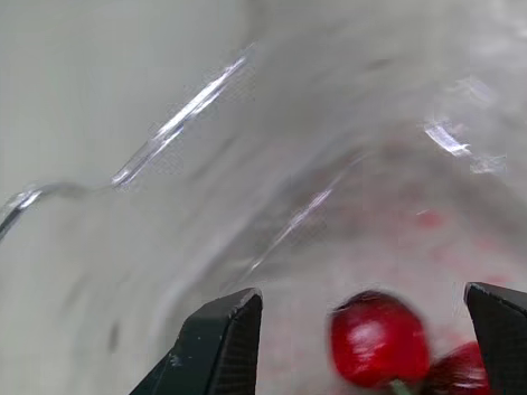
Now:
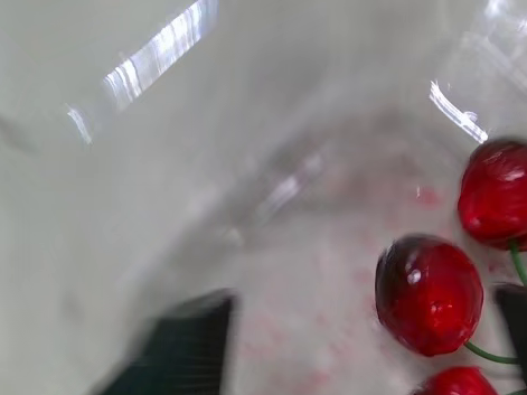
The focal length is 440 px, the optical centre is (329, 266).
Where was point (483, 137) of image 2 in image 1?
[478, 165]
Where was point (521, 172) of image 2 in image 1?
moved
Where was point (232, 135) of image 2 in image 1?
[247, 169]
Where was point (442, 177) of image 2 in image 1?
[442, 200]
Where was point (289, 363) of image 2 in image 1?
[307, 378]
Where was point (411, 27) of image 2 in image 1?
[407, 65]
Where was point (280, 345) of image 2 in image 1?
[298, 362]
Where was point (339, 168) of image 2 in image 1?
[347, 195]
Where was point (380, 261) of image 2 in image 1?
moved
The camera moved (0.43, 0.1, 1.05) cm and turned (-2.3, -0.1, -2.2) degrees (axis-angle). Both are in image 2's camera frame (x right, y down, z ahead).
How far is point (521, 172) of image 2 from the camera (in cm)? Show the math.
In image 1: it moved, so can't triangulate
Depth ≈ 11.4 cm
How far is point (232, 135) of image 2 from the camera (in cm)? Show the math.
In image 1: (247, 169)
Lens distortion: small
Without the rotation = (247, 169) rotated by (2.3, 0.1, 2.2) degrees = (251, 147)
Parallax in x = 251 - 232 = 19 px
Pixels from centre = 251 - 329 = -78 px
Depth = (focal length × move right - pixels from centre × move ahead) / parallax = (440 × 0.43 - (-78) × 1.05) / 19 = (189.2 - (-81.9)) / 19 = 271.1 / 19 = 14.3 cm
